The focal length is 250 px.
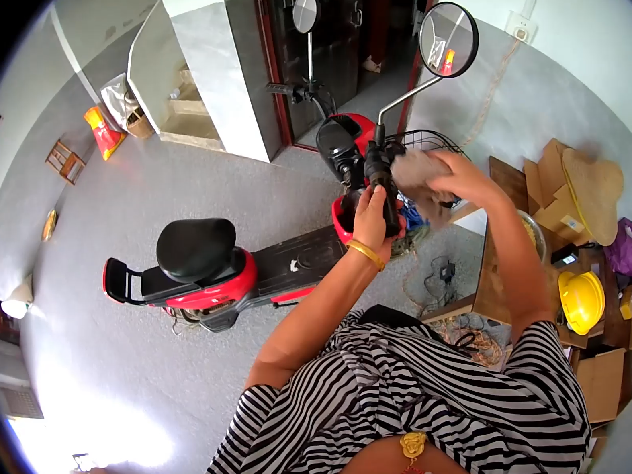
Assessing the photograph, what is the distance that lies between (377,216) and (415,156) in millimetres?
109

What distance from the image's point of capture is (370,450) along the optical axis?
143mm

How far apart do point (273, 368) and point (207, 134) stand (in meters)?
1.698

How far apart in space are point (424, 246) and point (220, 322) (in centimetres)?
115.1

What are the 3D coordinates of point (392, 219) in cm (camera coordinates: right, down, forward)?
(10.8, -2.6, 33.5)

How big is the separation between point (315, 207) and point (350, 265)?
1158 millimetres

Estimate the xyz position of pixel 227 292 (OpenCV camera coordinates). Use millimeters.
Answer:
(-350, 212, 903)

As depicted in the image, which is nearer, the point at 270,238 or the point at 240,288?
the point at 240,288

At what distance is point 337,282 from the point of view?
0.313m

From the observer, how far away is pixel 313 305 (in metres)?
0.315

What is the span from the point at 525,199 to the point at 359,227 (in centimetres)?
88.9

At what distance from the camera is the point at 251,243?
4.702 ft

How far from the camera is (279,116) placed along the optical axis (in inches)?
56.05

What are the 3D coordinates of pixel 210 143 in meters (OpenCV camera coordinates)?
(-0.788, -0.686, 1.604)

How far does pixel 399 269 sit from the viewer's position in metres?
1.283

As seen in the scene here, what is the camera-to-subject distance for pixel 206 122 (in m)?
1.432

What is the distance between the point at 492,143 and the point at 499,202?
78.3 cm

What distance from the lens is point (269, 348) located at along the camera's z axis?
0.311 metres

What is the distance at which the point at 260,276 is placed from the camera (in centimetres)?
102.2
